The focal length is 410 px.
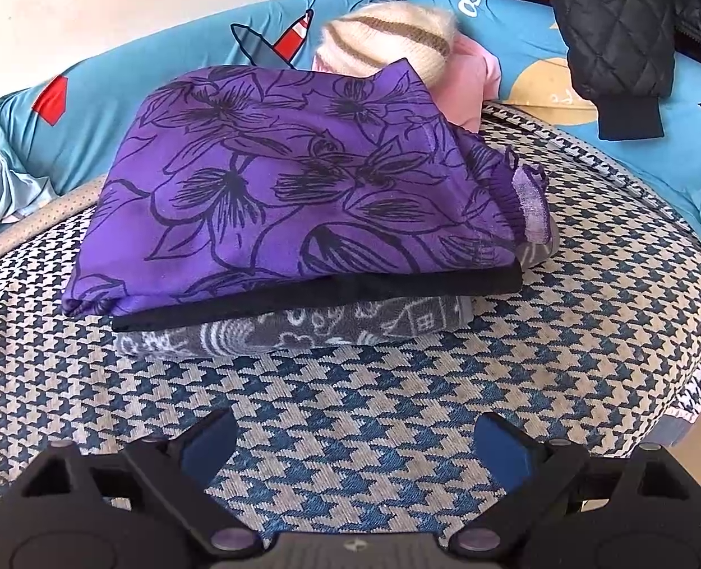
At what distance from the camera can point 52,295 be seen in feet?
1.097

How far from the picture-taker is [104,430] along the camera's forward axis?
0.237 meters

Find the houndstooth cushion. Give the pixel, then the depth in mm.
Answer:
(352,395), 244 mm

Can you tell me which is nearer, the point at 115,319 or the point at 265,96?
the point at 115,319

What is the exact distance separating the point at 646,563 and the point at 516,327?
23.7 cm

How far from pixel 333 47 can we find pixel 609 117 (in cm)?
32.2

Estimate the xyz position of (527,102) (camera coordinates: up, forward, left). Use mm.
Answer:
(233, 460, -221)

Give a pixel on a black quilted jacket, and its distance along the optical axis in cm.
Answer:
[627,14], 23.8 cm

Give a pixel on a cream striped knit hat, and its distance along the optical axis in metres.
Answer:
(391, 45), 0.420 metres

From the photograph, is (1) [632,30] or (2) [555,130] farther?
(2) [555,130]

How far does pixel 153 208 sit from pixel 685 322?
40.4cm

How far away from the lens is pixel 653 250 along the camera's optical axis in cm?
30.7

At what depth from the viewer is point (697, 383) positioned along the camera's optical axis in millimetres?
364

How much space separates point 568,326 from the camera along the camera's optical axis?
10.34 inches

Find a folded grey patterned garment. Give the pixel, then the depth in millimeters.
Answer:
(307, 330), 231 millimeters

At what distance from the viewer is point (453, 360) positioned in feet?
0.828

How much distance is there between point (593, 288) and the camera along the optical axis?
282mm

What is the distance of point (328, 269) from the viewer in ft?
0.629

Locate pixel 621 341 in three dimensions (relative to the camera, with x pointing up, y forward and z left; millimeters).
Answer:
(-38, 254, -195)

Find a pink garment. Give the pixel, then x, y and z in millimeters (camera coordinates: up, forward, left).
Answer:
(470, 81), at (246, 447, -142)

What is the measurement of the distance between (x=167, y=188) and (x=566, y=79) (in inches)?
17.28

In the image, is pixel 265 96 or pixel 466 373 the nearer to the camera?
pixel 466 373
